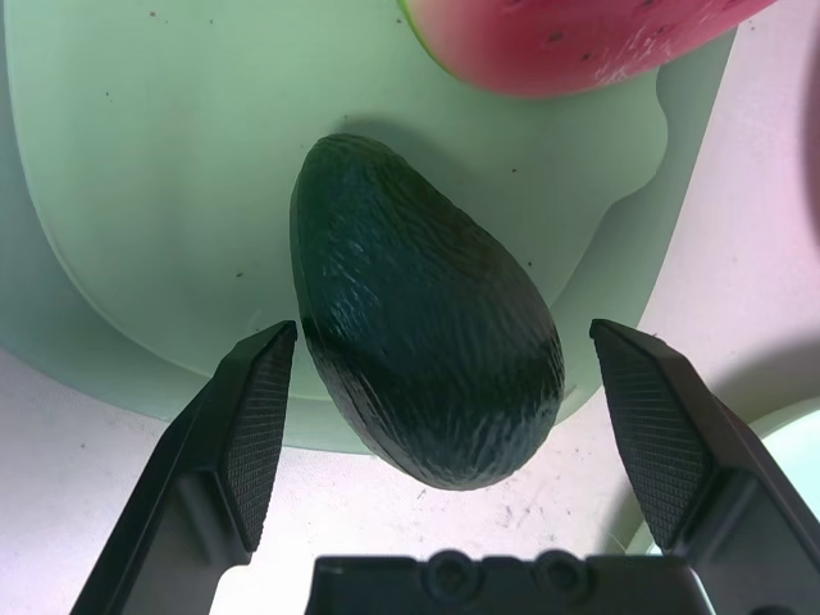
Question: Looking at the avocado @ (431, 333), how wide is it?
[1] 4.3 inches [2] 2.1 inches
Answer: [2] 2.1 inches

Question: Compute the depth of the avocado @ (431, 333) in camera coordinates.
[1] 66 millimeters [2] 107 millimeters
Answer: [2] 107 millimeters

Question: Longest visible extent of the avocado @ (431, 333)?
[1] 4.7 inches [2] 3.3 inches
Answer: [2] 3.3 inches

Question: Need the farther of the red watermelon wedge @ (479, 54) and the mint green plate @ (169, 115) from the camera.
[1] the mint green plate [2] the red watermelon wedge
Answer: [1] the mint green plate

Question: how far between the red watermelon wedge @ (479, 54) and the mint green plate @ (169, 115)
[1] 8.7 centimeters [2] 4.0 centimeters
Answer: [1] 8.7 centimeters

